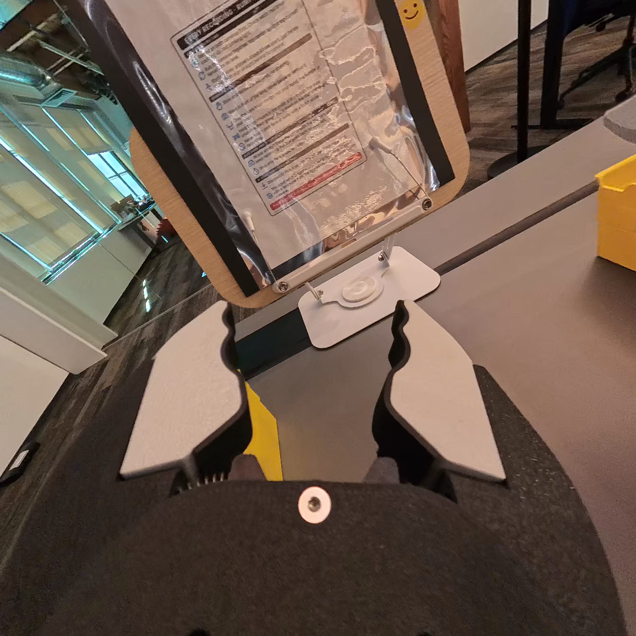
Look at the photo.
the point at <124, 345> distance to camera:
2.79 meters
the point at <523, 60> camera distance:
1.35 meters
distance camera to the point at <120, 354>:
2.66 meters
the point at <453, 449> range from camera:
0.06 meters
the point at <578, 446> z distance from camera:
0.22 meters
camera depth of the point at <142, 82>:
0.26 meters
